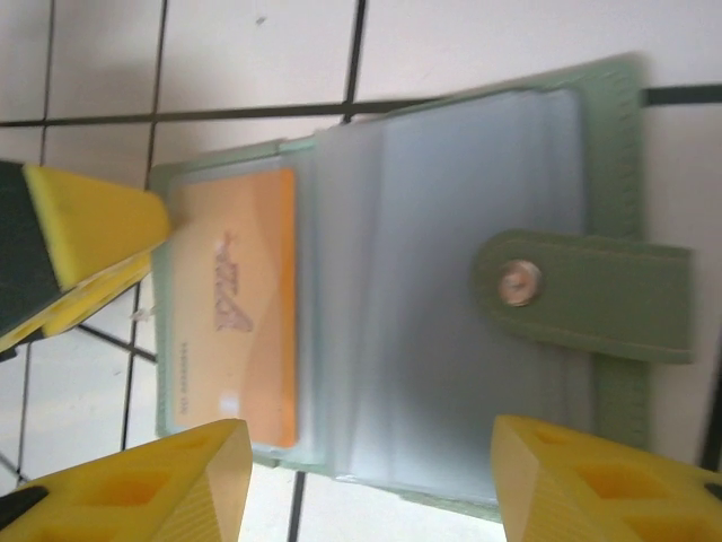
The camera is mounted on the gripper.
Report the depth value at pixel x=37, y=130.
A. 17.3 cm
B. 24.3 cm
B
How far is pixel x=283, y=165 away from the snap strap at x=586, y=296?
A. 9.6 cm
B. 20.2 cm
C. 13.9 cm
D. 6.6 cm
A
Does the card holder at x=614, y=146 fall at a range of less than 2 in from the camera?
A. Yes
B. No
B
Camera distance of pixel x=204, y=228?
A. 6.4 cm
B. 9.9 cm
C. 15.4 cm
C
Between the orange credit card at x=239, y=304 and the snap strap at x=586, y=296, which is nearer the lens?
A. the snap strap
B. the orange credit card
A
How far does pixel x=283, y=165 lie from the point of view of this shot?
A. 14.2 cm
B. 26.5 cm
A
